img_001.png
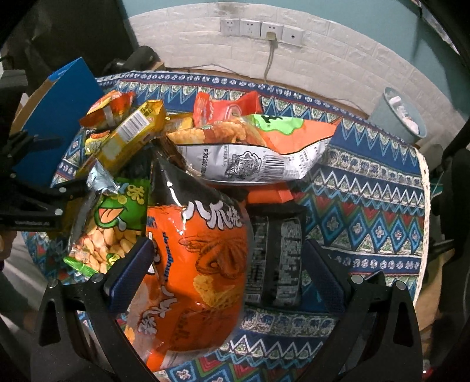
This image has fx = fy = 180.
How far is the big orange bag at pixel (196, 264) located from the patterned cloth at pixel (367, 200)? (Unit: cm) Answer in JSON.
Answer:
{"estimate_cm": 22.0}
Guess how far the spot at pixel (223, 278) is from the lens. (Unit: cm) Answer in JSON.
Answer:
{"estimate_cm": 8.8}
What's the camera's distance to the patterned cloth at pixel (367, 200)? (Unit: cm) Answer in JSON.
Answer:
{"estimate_cm": 18.3}
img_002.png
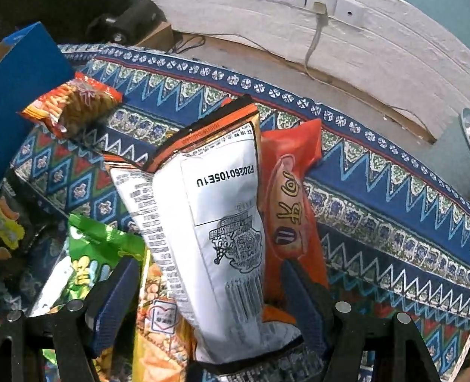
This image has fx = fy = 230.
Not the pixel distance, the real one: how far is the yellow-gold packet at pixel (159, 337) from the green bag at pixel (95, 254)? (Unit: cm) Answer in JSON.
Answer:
{"estimate_cm": 7.2}
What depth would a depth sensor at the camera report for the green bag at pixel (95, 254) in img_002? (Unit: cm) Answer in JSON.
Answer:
{"estimate_cm": 12.9}
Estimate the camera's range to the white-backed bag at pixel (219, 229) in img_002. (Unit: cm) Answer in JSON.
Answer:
{"estimate_cm": 9.0}
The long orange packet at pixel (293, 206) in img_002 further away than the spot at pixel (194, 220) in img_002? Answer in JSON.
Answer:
{"estimate": true}
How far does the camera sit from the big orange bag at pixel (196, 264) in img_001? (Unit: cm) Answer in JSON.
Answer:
{"estimate_cm": 8.6}
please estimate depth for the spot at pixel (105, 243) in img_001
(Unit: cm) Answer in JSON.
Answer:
{"estimate_cm": 12.1}
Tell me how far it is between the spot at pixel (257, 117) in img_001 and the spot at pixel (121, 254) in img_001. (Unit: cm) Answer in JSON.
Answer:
{"estimate_cm": 16.8}
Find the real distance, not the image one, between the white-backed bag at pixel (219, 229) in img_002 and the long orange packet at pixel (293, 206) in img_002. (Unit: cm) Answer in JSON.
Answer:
{"estimate_cm": 6.9}
